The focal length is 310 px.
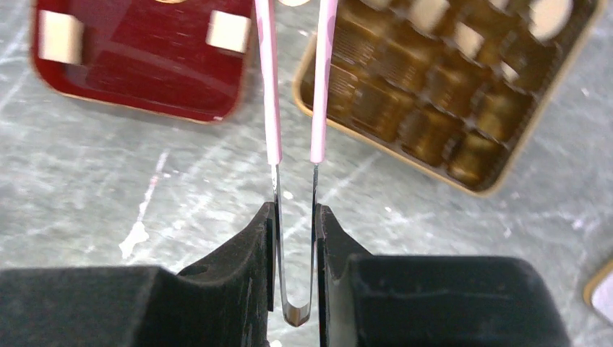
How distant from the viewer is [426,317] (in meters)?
0.030

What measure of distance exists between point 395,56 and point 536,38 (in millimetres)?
114

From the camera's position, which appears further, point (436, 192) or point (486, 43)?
point (436, 192)

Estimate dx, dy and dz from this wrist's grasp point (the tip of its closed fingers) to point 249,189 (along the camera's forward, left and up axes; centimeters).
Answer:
(14.4, 5.3, 0.3)

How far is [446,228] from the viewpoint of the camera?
313 millimetres

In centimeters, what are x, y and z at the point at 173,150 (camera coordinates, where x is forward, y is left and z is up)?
(28.3, 12.6, 2.0)

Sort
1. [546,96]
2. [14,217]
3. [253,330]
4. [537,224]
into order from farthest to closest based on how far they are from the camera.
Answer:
[537,224] → [14,217] → [546,96] → [253,330]

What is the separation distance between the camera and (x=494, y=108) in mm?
250

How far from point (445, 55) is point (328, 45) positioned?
0.146 m

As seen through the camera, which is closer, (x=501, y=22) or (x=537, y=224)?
(x=501, y=22)

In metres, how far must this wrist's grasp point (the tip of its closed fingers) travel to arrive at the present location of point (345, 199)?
0.157

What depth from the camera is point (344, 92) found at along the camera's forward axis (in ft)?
0.876

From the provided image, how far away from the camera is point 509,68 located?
246 millimetres

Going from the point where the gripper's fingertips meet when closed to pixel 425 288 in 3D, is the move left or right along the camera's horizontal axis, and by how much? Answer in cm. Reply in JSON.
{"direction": "right", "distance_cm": 1.7}

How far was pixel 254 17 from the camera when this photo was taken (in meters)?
0.264

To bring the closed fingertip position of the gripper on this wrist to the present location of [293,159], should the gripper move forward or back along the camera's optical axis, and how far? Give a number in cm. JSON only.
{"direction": "forward", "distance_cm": 14.2}

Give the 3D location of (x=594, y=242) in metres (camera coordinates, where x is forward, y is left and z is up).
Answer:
(0.327, -0.298, -0.074)

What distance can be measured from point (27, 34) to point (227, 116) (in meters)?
0.175

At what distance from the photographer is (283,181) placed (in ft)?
0.965

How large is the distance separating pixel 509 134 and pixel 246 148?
0.729 feet

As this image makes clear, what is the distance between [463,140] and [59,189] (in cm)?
35.6

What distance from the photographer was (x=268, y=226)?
0.120 metres

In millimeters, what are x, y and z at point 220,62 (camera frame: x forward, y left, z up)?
(270, 80, 95)

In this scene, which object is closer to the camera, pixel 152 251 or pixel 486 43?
pixel 486 43

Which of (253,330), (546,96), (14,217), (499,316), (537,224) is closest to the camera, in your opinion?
(499,316)

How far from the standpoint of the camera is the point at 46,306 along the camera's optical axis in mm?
31

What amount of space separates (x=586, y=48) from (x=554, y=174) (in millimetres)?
121
